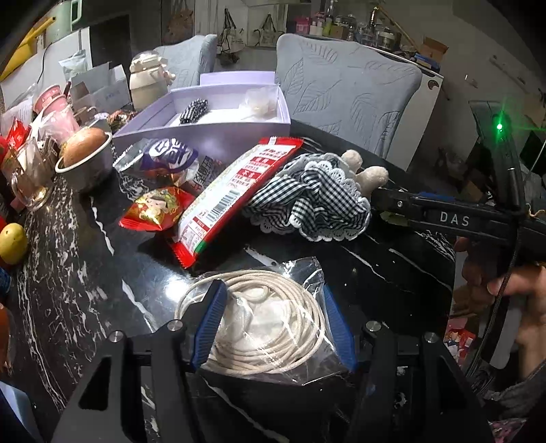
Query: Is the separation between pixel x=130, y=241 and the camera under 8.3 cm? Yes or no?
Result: no
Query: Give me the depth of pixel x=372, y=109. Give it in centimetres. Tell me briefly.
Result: Pixel x=372, y=109 sits 44.3 cm from the camera.
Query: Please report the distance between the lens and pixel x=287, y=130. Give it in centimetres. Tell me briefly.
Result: From where the picture was taken, pixel x=287, y=130 is about 20.4 cm away.
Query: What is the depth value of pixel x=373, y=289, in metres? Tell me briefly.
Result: Pixel x=373, y=289 has a depth from the camera of 0.150 m.
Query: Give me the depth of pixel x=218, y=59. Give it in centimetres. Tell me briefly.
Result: Pixel x=218, y=59 sits 148.2 cm from the camera.
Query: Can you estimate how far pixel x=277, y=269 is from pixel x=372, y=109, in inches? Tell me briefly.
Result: The vector from pixel x=372, y=109 to pixel x=277, y=269 has a length of 20.7 in.
